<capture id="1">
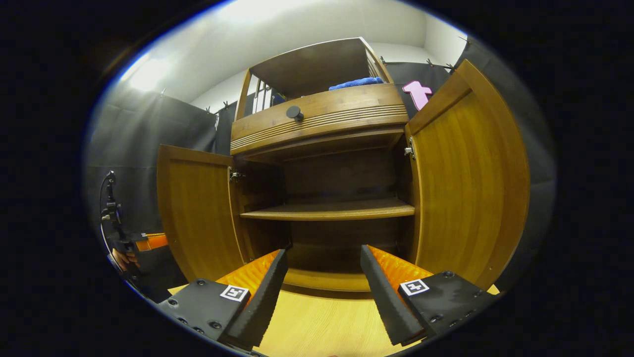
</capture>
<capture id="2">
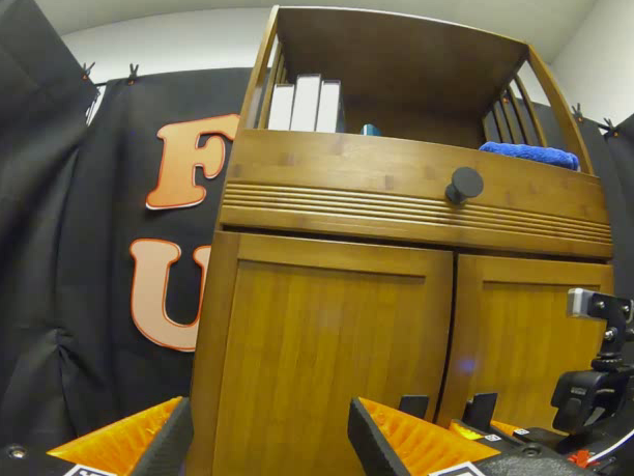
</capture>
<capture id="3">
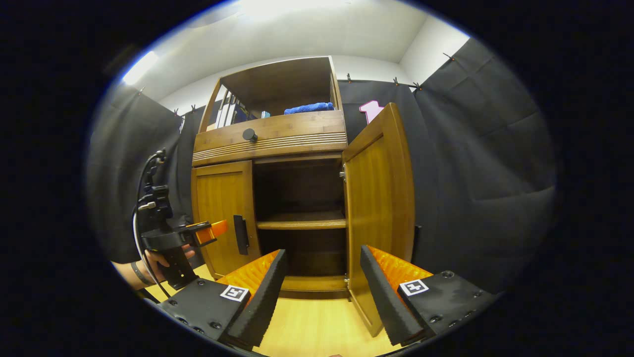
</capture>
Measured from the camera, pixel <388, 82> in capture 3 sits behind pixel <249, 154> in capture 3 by 49 cm.
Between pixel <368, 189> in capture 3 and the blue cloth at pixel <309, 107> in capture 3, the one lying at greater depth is the blue cloth at pixel <309, 107> in capture 3.
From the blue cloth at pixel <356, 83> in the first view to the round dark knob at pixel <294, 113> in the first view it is 23 cm.
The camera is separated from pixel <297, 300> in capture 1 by 45 cm.
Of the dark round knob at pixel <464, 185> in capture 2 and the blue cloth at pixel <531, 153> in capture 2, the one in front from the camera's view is the dark round knob.
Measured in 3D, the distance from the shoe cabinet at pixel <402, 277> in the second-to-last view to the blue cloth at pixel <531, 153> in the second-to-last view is 32 cm.
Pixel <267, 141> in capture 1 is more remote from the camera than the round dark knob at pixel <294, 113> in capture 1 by 7 cm.
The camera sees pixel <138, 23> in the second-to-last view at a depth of 142 cm.
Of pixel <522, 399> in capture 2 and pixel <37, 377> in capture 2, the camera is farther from pixel <37, 377> in capture 2.
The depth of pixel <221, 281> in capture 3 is 7 cm.
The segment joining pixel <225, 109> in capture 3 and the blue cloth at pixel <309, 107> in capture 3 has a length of 43 cm.
